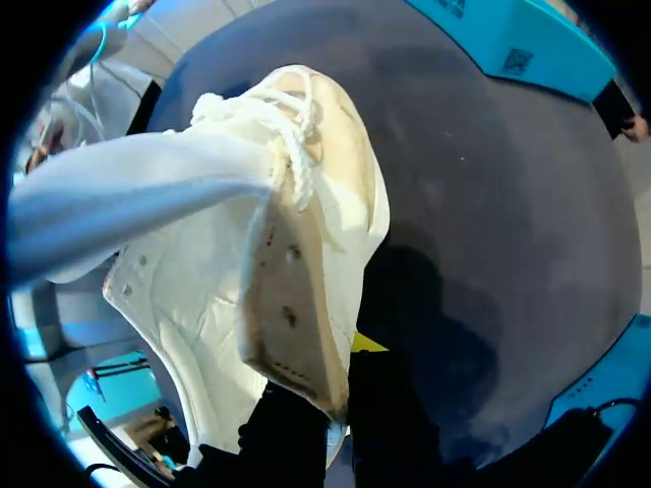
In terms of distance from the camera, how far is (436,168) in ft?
0.53

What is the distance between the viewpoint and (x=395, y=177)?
0.552ft

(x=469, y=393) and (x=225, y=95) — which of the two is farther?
(x=225, y=95)

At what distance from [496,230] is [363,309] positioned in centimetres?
13.4

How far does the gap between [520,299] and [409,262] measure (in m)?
0.11

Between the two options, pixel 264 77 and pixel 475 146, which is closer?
pixel 475 146

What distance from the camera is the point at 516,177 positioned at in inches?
5.61

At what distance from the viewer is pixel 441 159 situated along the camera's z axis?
160mm

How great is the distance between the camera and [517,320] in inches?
5.34

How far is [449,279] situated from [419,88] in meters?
0.19

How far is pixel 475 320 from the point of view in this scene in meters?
0.15

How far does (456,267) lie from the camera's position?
0.15 m

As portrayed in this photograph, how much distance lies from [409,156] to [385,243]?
8.0cm

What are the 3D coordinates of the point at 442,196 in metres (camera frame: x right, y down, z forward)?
(0.085, -0.044, 0.159)

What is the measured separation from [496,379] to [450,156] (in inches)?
8.45

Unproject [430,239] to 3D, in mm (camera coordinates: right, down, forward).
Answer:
(72, -9, 160)

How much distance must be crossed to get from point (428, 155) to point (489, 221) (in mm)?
78

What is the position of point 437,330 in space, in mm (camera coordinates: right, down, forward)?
(81, 66, 154)

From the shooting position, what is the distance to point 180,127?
0.813 feet

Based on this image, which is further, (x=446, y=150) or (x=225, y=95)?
(x=225, y=95)

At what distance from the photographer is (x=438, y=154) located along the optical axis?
16.1 centimetres
